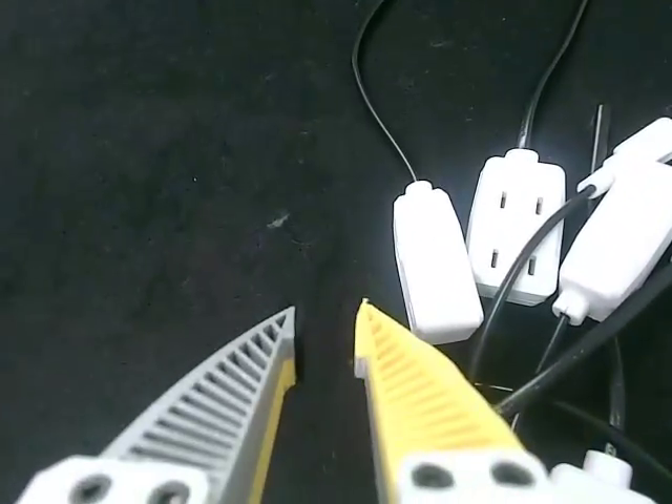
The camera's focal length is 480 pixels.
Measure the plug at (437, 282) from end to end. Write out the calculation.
True span ≈ 5.3 cm
Endpoints: (412, 183), (452, 341)
Span in the image = √((452 − 412)² + (341 − 183)²) = 163 px
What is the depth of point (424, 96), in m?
0.195
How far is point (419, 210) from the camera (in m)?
0.153
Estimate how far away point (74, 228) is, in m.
0.191
